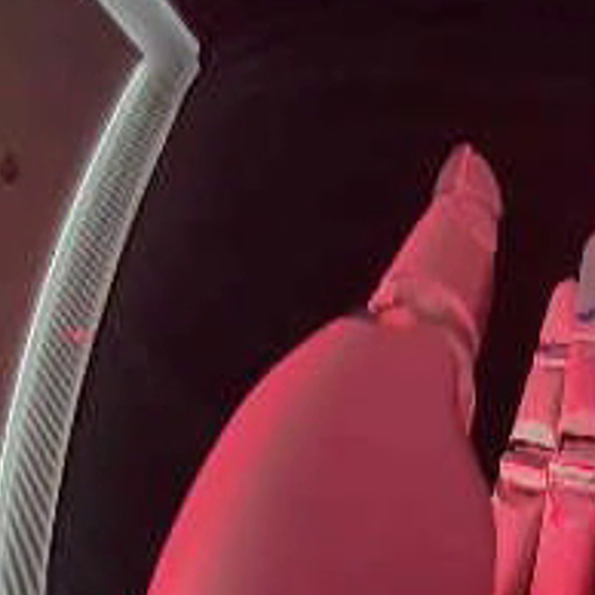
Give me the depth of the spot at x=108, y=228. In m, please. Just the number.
1.56
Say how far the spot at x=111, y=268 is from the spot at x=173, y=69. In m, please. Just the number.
0.73
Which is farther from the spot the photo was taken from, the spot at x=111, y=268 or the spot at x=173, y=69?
spot at x=173, y=69
